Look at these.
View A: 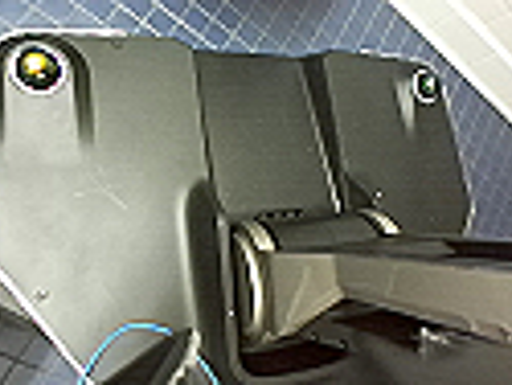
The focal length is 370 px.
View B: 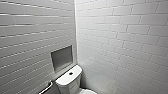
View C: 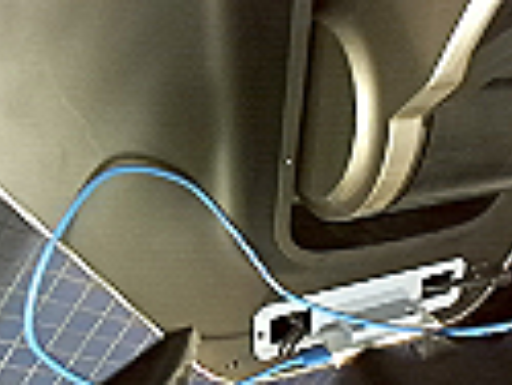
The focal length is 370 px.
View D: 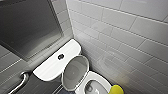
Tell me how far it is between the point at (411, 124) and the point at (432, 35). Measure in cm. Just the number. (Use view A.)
58.9
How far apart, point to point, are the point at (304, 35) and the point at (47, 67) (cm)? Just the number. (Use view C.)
13.4
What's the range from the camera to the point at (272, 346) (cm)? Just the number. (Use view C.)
30.7
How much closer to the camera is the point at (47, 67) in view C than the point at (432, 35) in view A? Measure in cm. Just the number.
81.4
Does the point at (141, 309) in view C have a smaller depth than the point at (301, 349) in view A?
yes
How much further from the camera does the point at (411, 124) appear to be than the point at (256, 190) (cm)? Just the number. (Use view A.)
9.0
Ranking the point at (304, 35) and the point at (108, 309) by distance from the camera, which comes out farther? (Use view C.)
point at (108, 309)
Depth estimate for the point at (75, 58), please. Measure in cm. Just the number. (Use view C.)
19.2
